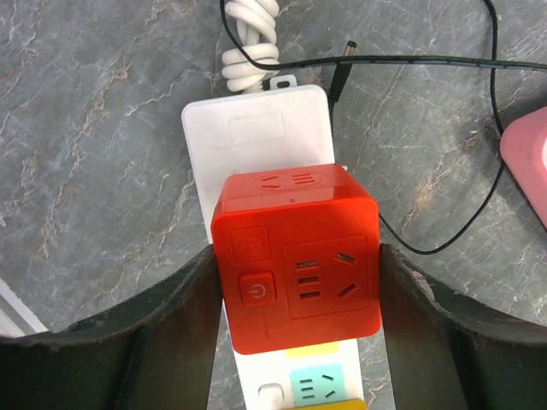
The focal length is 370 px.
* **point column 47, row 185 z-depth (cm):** 24.4
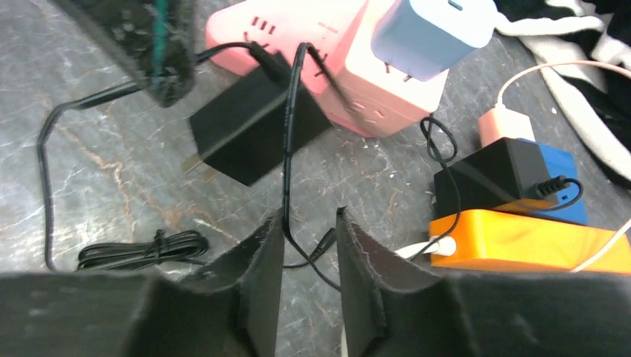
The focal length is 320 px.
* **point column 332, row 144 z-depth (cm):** 25.1
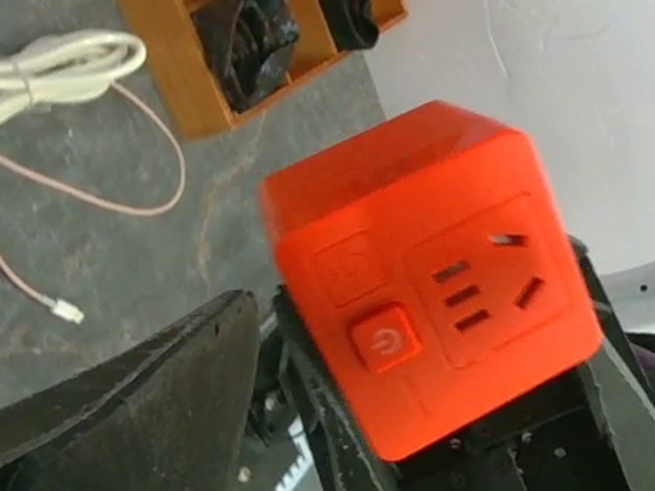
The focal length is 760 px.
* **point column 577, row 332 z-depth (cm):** 16.9
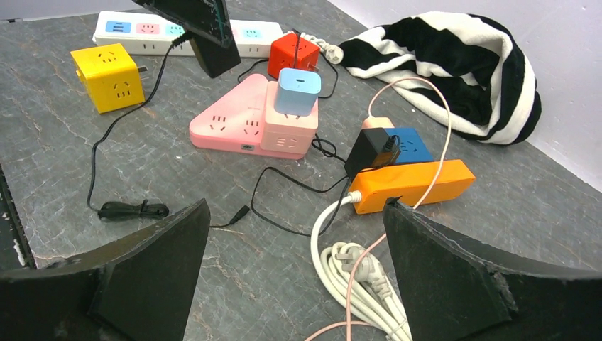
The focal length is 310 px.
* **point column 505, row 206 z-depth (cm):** 43.9
